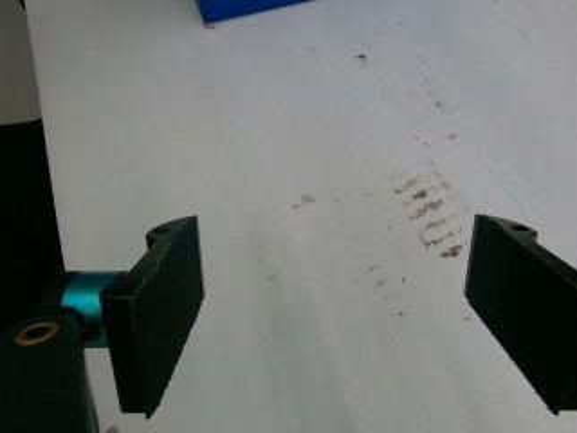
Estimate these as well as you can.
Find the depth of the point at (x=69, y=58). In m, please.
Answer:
Roughly 0.324 m
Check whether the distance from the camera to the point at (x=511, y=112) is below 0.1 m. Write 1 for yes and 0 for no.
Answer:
0
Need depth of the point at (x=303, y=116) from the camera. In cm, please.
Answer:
Roughly 30.3 cm
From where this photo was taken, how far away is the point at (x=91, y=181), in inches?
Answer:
Roughly 10.9 in
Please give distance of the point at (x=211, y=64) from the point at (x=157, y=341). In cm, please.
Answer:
Roughly 29.2 cm
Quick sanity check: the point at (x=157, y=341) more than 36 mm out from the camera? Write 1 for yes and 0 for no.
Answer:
1
